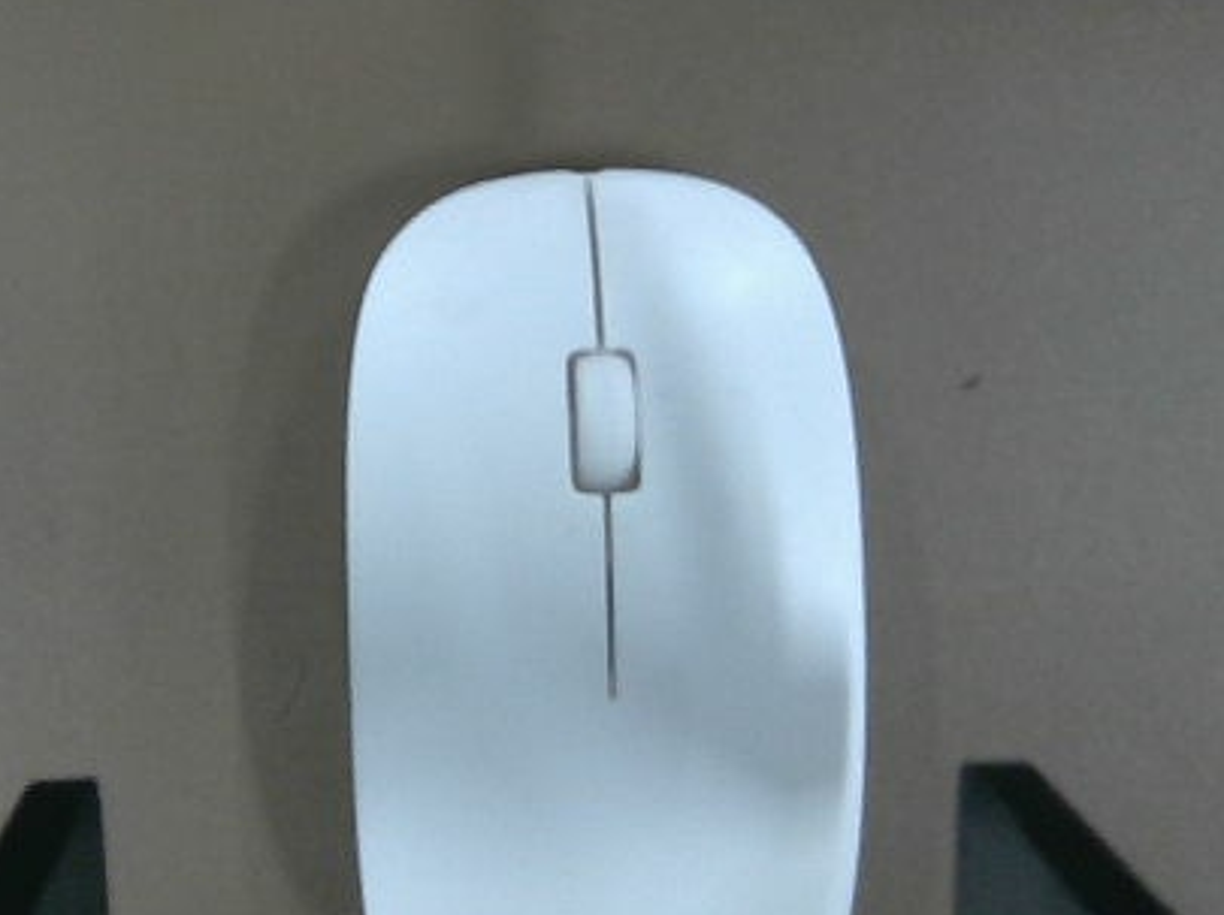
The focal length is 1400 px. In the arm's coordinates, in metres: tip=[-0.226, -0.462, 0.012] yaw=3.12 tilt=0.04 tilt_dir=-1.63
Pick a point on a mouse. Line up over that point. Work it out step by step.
Mouse: at (608, 605)
Going straight down, the gripper lands at: (521, 805)
Offset right in the picture ≈ 0.009 m
Offset up in the picture ≈ 0.025 m
Picture right, in the arm's axes = (cos(yaw), sin(yaw)) = (cos(3.12), sin(3.12)) = (-1.000, 0.022)
Picture up, in the arm's axes = (-sin(yaw), cos(yaw)) = (-0.022, -1.000)
Move = offset right × picture right + offset up × picture up = 0.009 × (-1.000, 0.022) + 0.025 × (-0.022, -1.000) = (-0.010, -0.025) m
New position = tip + move = (-0.226, -0.462) + (-0.010, -0.025) = (-0.236, -0.487) m
Distance to move = √((-0.010)² + (-0.025)²) = 0.027 m
Already lined up (within 0.02 m)? 0.027 ≥ 0.02, so no
